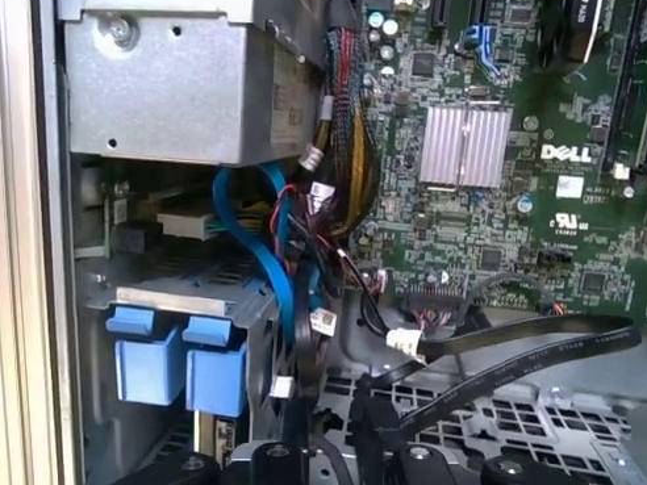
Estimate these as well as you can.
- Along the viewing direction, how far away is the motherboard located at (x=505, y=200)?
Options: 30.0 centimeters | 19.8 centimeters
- 30.0 centimeters
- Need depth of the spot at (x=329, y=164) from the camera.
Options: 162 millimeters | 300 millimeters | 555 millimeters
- 300 millimeters
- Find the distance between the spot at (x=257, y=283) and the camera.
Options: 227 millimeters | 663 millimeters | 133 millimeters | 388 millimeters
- 227 millimeters
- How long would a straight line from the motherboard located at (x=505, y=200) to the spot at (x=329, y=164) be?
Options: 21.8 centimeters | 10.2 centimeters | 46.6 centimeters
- 10.2 centimeters
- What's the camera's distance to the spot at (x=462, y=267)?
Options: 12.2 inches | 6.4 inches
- 12.2 inches
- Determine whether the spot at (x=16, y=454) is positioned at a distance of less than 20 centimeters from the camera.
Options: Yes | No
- No
